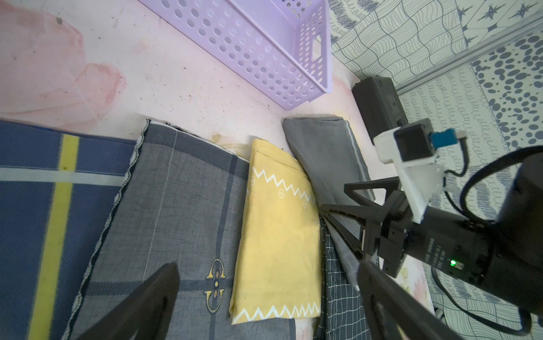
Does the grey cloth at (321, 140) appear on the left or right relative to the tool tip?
right
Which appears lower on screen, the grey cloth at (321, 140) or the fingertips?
the fingertips
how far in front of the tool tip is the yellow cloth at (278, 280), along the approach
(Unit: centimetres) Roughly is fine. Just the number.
8
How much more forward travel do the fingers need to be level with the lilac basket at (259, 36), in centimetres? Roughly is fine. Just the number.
21
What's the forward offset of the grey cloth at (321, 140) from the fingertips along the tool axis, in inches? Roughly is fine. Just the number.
11
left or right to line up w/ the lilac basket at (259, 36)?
left
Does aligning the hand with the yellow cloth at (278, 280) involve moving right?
yes
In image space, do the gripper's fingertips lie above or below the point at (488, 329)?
above
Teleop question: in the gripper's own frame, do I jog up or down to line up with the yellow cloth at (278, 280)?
down
